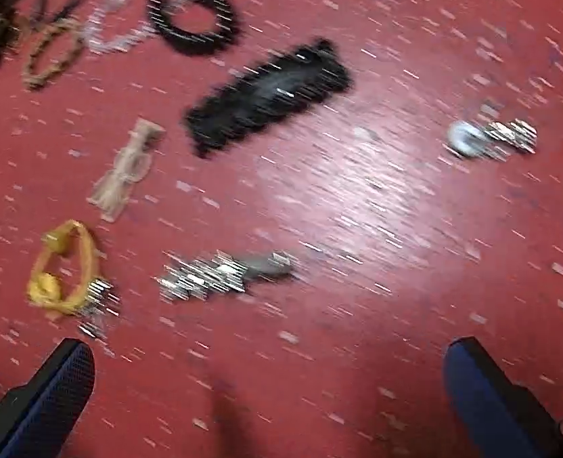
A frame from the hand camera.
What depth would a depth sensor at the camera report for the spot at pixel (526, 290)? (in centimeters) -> approximately 13.9 cm
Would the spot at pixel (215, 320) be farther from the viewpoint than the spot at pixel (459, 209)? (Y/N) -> Y
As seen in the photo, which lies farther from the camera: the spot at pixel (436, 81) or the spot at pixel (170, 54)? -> the spot at pixel (170, 54)
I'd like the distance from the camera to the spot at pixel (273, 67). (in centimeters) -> approximately 18.0 cm
